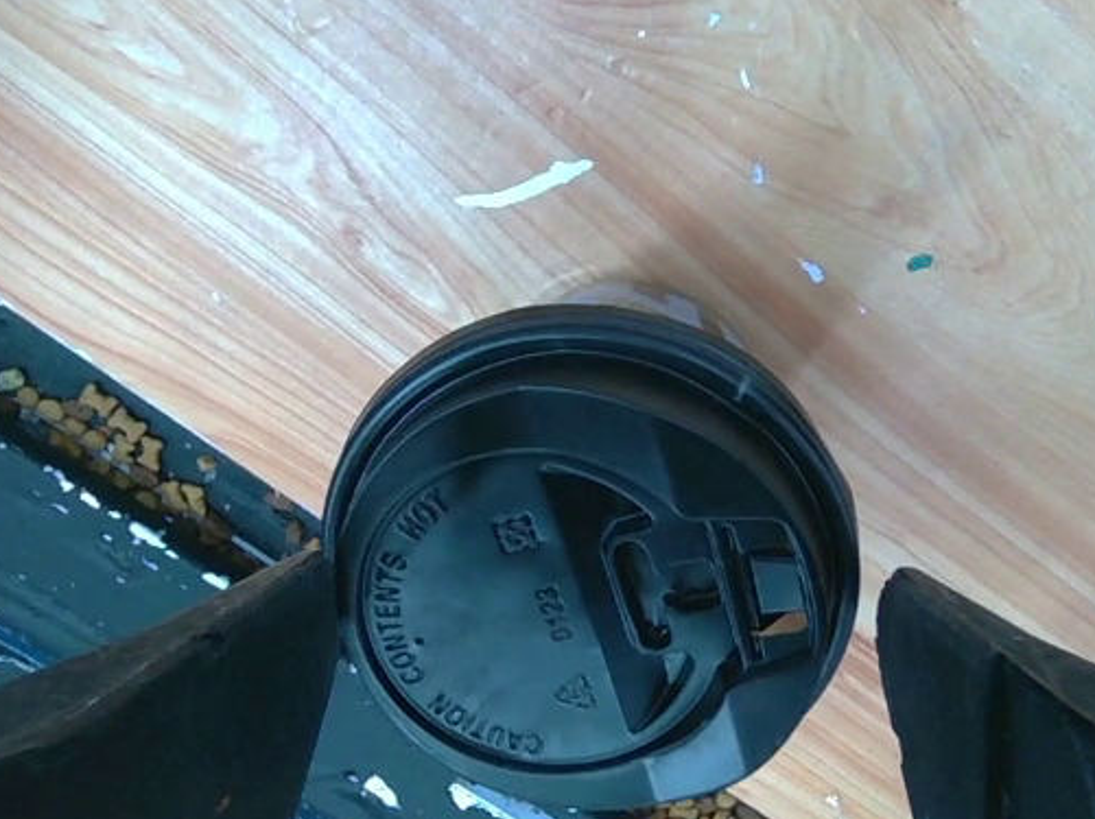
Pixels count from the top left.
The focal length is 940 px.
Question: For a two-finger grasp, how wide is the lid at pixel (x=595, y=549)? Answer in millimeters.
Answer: Approx. 82 mm

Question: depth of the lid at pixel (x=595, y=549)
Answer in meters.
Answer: Approx. 0.144 m

